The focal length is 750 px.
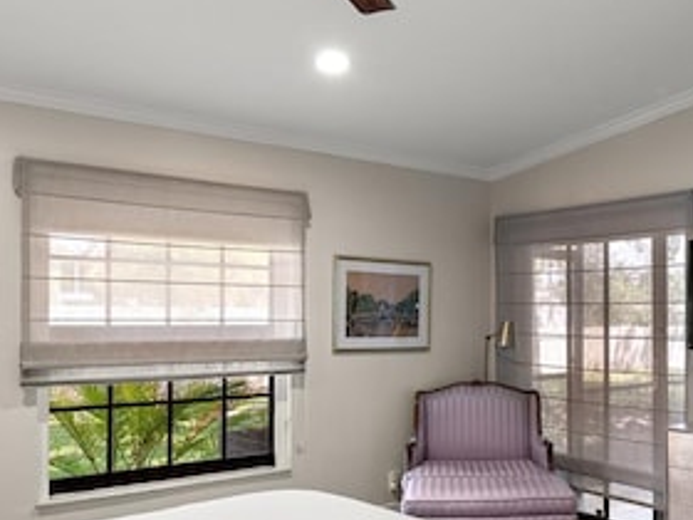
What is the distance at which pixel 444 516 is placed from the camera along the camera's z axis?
3.69 meters

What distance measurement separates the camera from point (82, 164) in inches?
159

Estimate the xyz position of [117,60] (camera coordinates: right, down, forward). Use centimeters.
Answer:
(-98, -87, 366)

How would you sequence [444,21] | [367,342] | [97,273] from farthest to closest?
[367,342], [97,273], [444,21]

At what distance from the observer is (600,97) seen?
4.17m

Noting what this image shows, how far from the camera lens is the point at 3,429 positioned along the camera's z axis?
376 cm

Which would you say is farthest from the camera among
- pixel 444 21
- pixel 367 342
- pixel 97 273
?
pixel 367 342

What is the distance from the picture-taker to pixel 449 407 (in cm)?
458

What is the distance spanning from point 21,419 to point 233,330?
1116 millimetres

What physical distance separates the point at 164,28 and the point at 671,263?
2.89 metres

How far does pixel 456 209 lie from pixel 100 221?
2376mm

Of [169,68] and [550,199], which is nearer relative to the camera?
[169,68]

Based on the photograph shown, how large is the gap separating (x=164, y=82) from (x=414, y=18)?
1298 mm

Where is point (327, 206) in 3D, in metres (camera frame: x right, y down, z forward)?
(-0.08, -0.31, 4.75)

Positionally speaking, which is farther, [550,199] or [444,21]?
[550,199]

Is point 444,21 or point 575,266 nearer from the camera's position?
point 444,21

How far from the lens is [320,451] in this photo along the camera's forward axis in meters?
4.53

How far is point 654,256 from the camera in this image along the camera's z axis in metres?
4.23

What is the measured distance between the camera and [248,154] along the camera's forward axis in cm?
454

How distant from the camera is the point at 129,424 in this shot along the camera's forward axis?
4.22 metres

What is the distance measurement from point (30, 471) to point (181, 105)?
1.97 metres

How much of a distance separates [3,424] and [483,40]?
2873 millimetres

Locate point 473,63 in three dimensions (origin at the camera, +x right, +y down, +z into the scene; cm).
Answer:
(65, -96, 375)
